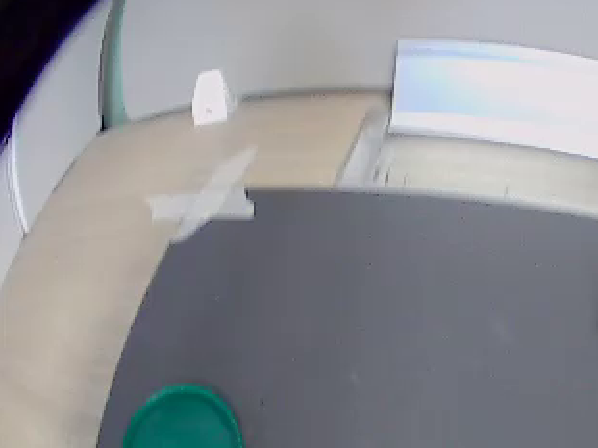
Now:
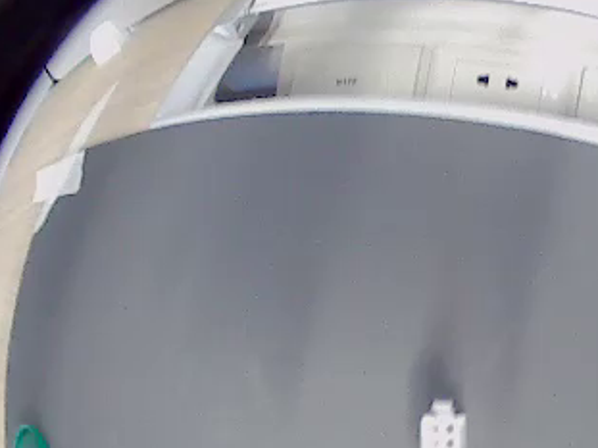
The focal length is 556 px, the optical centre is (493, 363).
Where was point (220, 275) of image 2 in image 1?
[456, 280]
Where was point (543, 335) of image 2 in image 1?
out of view
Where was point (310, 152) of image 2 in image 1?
[499, 222]
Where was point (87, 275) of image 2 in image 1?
[296, 276]
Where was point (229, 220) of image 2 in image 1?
[453, 251]
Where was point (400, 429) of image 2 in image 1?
[595, 354]
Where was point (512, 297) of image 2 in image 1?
out of view
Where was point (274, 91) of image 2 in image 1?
[384, 207]
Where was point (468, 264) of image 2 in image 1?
out of view
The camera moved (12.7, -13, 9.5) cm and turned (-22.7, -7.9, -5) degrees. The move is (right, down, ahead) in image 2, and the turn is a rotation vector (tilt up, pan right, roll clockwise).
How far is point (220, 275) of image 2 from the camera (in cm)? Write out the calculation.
In image 1: (456, 280)
Lens distortion: too large to triangulate
Depth by eye: about 16.9 cm
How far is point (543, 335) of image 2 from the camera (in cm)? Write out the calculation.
In image 1: out of view, so can't triangulate
Depth by eye: about 16.9 cm
